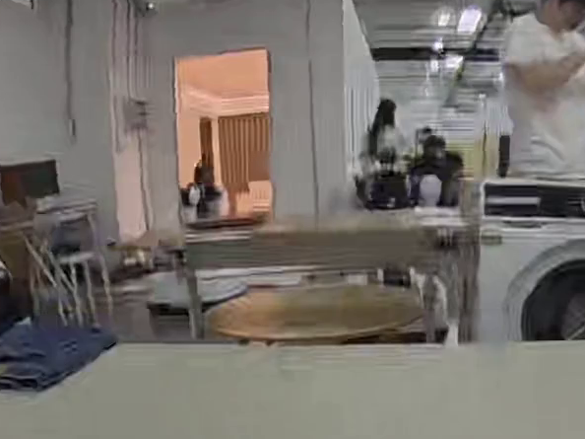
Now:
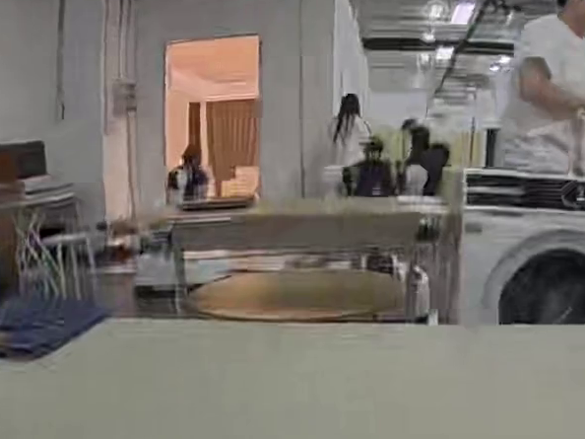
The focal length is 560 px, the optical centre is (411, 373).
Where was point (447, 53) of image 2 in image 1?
[457, 61]
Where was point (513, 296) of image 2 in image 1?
[535, 308]
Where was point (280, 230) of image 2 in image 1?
[295, 246]
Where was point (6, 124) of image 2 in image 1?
[17, 144]
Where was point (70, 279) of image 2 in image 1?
[85, 298]
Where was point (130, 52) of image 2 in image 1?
[139, 69]
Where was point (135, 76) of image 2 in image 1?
[145, 93]
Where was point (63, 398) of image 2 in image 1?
[69, 431]
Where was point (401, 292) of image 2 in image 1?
[420, 306]
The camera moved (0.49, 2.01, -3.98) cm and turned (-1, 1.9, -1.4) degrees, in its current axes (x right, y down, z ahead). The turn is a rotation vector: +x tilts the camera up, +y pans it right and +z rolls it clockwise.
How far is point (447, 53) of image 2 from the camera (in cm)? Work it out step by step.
Same point in image 1: (457, 61)
Lens distortion: too large to triangulate
Estimated depth ≈ 761.4 cm
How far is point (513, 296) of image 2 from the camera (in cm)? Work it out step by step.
Same point in image 1: (535, 308)
Lens distortion: small
With the camera's turn undone = (535, 308) rotated by (1, -1.9, 1.4) degrees = (518, 301)
Parallax in x = 518 - 513 = 5 px, too small to triangulate
Estimated depth ≈ 153.3 cm
